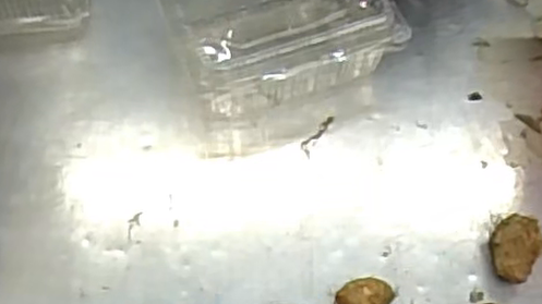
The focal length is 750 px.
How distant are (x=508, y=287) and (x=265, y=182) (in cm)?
20.2

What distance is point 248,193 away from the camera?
589 millimetres

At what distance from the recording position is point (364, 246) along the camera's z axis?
572 millimetres

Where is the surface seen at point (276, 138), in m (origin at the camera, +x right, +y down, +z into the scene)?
(0.004, -0.010, 0.616)

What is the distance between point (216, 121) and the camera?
24.54 inches

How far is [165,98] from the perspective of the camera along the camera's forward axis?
2.082 ft

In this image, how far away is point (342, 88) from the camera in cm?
64.5

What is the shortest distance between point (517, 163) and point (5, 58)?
434mm

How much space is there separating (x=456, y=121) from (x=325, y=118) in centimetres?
10.9

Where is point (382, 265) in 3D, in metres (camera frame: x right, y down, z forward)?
(0.084, 0.086, 0.565)

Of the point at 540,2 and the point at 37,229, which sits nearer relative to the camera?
the point at 37,229

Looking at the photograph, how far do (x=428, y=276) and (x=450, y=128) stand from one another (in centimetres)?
13.5

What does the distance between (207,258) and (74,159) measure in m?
0.13

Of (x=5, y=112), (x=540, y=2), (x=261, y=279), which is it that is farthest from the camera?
(x=540, y=2)

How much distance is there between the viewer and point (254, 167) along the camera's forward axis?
0.60m

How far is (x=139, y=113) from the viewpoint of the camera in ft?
2.05

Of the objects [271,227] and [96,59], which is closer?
[271,227]

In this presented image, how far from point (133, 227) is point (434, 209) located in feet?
0.77

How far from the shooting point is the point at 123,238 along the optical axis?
0.57 meters

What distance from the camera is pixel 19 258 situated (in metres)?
0.56

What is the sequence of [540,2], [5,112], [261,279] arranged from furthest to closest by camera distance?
[540,2]
[5,112]
[261,279]

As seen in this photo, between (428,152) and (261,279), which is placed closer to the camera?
(261,279)

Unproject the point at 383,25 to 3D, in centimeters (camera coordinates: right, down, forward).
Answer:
(8.6, -9.6, 58.3)
